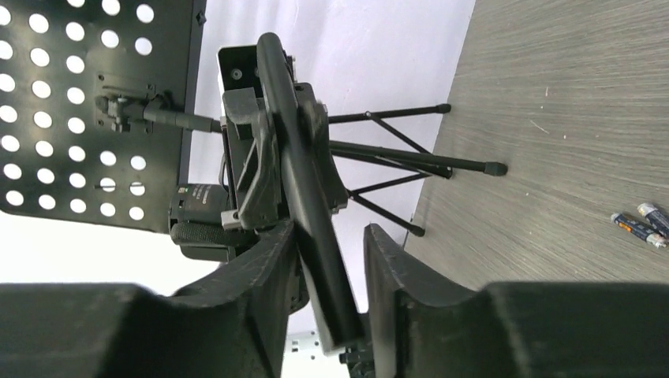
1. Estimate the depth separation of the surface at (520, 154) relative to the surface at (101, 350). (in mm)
380 millimetres
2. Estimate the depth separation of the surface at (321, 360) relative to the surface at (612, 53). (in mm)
122 millimetres
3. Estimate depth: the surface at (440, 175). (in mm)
542 millimetres
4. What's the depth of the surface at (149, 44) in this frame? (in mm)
467 millimetres
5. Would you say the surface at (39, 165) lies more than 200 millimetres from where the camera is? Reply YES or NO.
YES
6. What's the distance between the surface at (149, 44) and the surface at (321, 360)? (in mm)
485 millimetres
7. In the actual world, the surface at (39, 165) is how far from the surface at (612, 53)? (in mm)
737 millimetres
